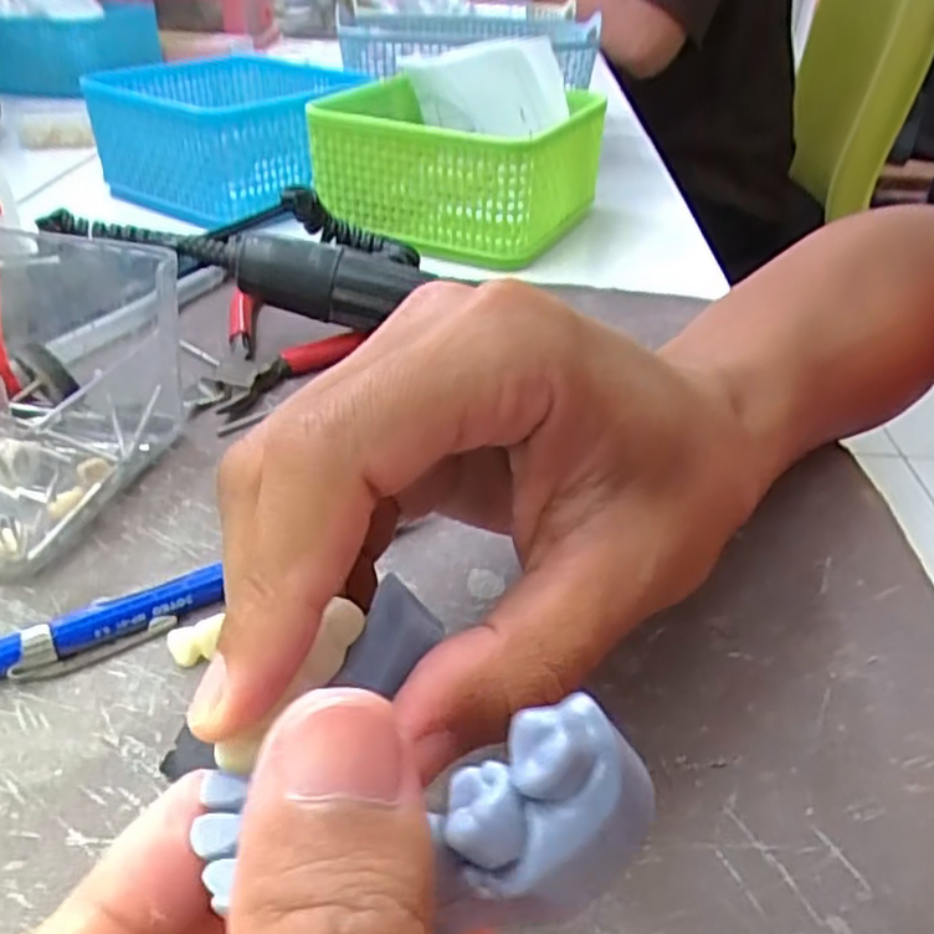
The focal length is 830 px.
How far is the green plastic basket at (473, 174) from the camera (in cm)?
45.5
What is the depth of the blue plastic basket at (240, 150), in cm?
49.4
